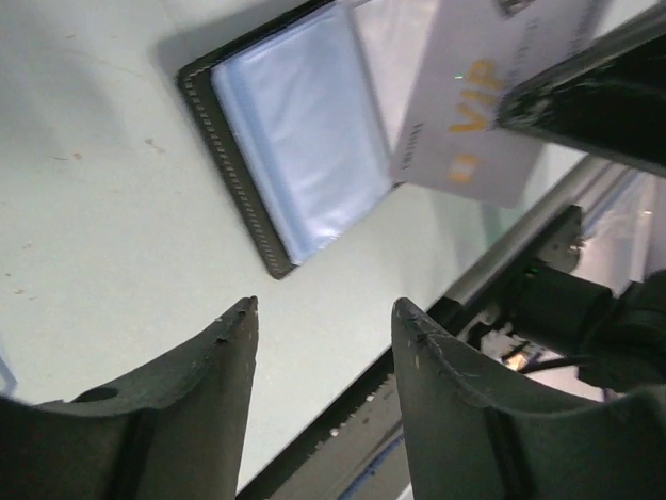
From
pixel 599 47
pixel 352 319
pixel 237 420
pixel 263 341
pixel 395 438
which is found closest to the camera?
pixel 237 420

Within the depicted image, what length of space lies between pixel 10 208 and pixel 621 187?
0.533m

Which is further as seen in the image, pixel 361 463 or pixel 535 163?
pixel 361 463

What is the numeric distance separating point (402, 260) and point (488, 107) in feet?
0.436

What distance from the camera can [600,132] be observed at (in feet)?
0.521

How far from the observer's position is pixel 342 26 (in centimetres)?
20.1

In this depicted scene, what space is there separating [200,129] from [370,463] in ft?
0.854

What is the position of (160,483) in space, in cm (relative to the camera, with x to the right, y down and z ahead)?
(-2.4, 3.3, 6.4)

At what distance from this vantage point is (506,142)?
172mm

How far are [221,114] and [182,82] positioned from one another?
17 mm

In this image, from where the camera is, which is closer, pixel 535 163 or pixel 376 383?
pixel 535 163

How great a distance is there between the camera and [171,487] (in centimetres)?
6.8

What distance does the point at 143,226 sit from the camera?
0.578ft

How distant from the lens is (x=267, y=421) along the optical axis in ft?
0.822

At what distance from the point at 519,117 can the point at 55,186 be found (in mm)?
162

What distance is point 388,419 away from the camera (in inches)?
12.80

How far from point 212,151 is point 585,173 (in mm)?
370

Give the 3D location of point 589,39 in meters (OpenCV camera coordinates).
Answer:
(0.089, -0.072, 0.158)

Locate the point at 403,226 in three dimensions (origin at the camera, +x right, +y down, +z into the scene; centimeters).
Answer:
(4.2, -1.4, 27.6)

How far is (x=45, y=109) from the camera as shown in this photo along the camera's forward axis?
0.474ft

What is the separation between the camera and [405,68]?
232 mm

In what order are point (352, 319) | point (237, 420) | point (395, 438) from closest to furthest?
point (237, 420), point (352, 319), point (395, 438)
